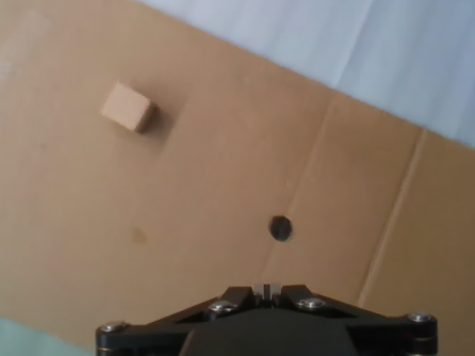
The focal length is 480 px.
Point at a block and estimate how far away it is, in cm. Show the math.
Position in the image: (129, 107)
Edges: (108, 97), (148, 119)
Span in pixels = sqrt((148 - 108)^2 + (119 - 97)^2) = 46 px
True span ≈ 3.5 cm
Depth = focal length * true span / span in pixels = 480 * 3.5 / 46 = 36.5 cm
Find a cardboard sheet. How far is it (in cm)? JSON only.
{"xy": [100, 222], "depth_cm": 40.9}
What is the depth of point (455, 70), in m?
0.442
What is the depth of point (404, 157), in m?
0.430
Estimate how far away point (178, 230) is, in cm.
41.3
